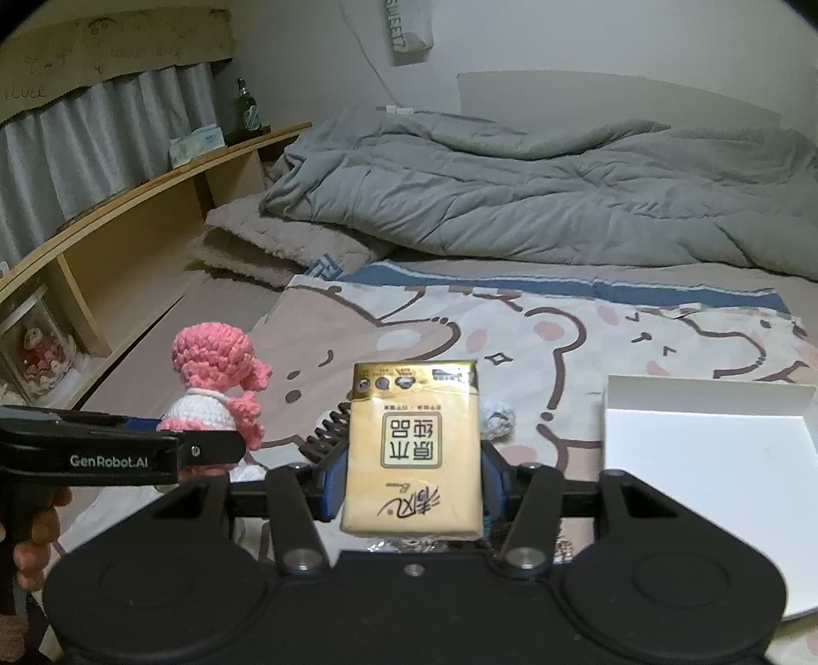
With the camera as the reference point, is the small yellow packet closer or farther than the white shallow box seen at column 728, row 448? Closer.
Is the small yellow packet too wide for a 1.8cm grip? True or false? True.
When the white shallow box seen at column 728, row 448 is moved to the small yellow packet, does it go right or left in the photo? Left.
